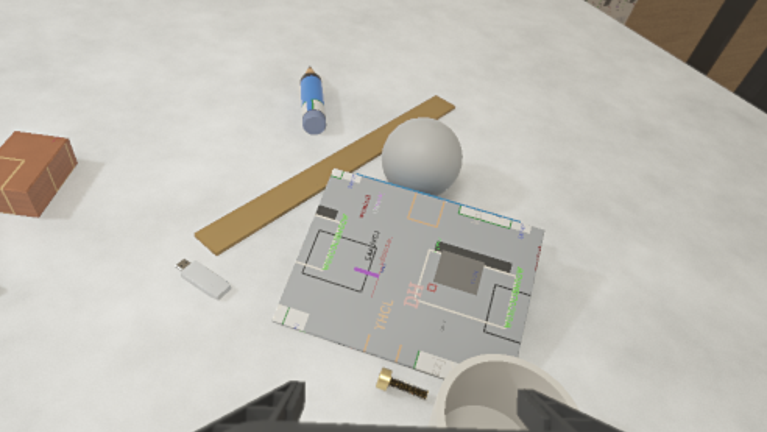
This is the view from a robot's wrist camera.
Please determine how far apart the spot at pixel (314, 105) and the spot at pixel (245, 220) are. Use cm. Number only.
12.6

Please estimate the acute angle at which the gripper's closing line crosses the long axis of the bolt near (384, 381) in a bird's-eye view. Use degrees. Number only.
17

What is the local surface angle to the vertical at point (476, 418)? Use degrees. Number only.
90

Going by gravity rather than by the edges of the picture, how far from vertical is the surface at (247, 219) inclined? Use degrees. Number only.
90

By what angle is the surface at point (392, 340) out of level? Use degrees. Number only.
20

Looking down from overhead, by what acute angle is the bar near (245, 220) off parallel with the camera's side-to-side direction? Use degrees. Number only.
50

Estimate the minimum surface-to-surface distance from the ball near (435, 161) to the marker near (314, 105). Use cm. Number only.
6.2

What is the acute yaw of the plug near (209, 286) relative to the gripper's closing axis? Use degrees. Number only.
31

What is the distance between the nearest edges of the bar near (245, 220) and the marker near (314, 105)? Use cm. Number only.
2.4

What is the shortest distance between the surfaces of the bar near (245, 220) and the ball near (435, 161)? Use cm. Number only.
2.1

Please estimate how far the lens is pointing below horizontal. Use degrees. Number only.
44

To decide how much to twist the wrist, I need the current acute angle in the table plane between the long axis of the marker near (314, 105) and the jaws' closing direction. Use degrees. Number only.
82

